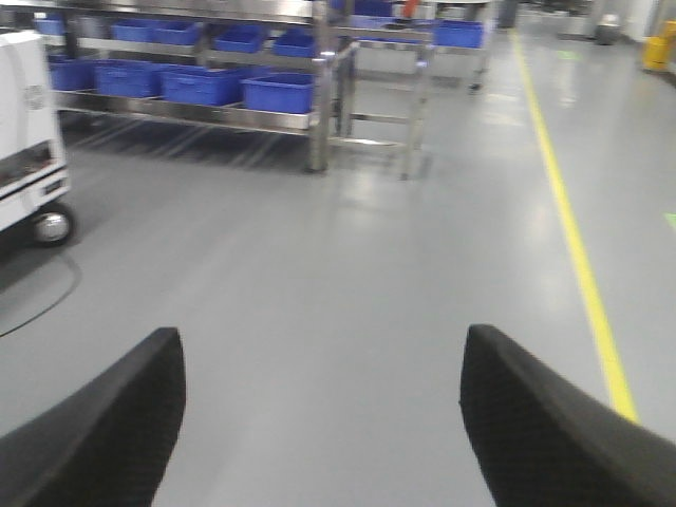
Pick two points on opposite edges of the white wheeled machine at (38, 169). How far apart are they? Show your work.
Physical size ~ 78.3 cm
Edges: (38, 34), (38, 244)
Size in the image = 244 - 34 = 210 px
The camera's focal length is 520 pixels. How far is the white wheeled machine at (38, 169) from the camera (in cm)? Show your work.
Depth = focal length * physical size / size in the image = 520 * 78.3 / 210 = 193.9 cm
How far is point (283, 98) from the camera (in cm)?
263.8
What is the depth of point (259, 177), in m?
2.795
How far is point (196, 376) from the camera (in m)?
1.493
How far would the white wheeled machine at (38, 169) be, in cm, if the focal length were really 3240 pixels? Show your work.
Depth = focal length * physical size / size in the image = 3240 * 78.3 / 210 = 1208.1 cm
